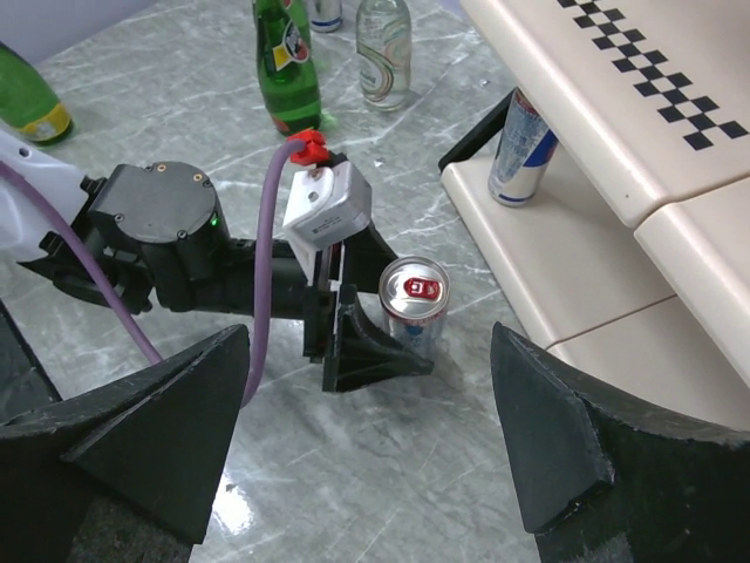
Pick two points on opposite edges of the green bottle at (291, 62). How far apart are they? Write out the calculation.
Actual size ≈ 6.1 cm
Edges: (257, 71), (311, 58)
Apparent size = √((311 - 257)² + (71 - 58)²) = 56 px
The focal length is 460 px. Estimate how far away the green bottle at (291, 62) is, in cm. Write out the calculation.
Distance from the camera = focal length · actual size / apparent size = 460 · 6.1 / 56 = 50.1 cm
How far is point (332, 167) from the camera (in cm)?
27.3
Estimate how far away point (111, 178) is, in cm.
26.5
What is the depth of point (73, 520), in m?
0.07
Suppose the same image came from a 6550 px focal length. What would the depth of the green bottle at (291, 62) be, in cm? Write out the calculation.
Distance from the camera = focal length · actual size / apparent size = 6550 · 6.1 / 56 = 713.5 cm
